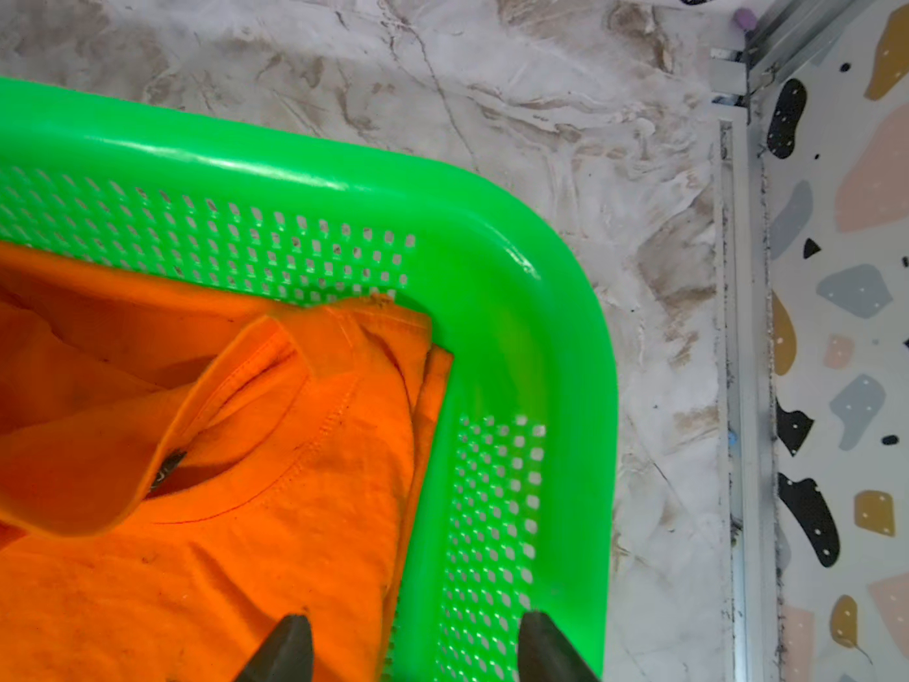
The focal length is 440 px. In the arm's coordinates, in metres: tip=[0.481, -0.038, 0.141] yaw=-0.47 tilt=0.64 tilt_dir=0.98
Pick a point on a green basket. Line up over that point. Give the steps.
Green basket: at (203, 201)
Spot straight below the gripper: (400, 552)
Gap right in the image ≈ -0.069 m
Gap up in the image ≈ 0.112 m
Image right, in the arm's axes = (cos(yaw), sin(yaw)) = (cos(-0.47), sin(-0.47)) = (0.892, -0.453)
Image up, in the arm's axes = (-sin(yaw), cos(yaw)) = (0.453, 0.892)
Move = gap right × image right + gap up × image up = -0.069 × (0.892, -0.453) + 0.112 × (0.453, 0.892) = (-0.011, 0.131) m
New position = tip + move = (0.481, -0.038) + (-0.011, 0.131) = (0.470, 0.093) m
Length of the move = √((-0.011)² + 0.131²) = 0.131 m
Lined up before the move (within 0.02 m)? 0.131 ≥ 0.02, so no
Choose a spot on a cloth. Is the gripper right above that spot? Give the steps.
Cloth: at (39, 615)
Spot straight below the gripper: (400, 552)
Gap right in the image ≈ -0.144 m
Gap up in the image ≈ -0.023 m
Image right, in the arm's axes = (cos(yaw), sin(yaw)) = (cos(-0.47), sin(-0.47)) = (0.892, -0.453)
Image up, in the arm's axes = (-sin(yaw), cos(yaw)) = (0.453, 0.892)
Move = gap right × image right + gap up × image up = -0.144 × (0.892, -0.453) + (-0.023) × (0.453, 0.892) = (-0.139, 0.045) m
New position = tip + move = (0.481, -0.038) + (-0.139, 0.045) = (0.342, 0.007) m
Length of the move = √((-0.139)² + 0.045²) = 0.146 m
Lined up (within 0.02 m)? 0.146 ≥ 0.02, so no
